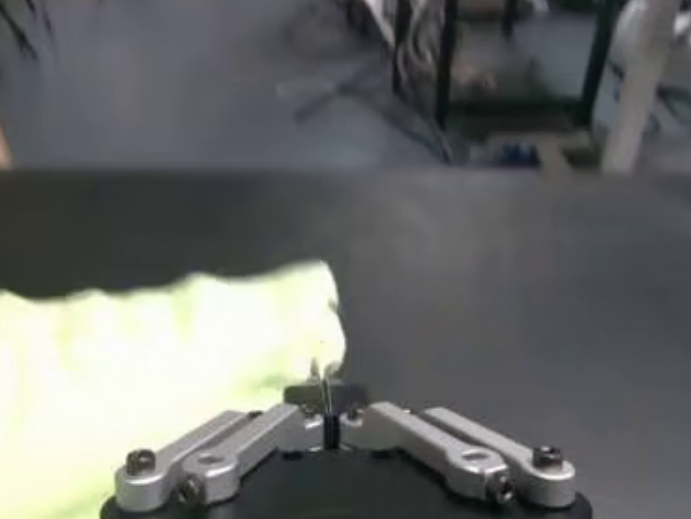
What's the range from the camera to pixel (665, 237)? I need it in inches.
14.6

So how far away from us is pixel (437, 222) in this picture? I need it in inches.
15.1

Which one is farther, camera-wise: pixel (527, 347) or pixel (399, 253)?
pixel (399, 253)

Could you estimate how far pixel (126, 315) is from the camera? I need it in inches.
12.0

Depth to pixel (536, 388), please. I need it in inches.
10.9

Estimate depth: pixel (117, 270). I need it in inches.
13.6

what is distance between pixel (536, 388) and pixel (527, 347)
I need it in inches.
1.0

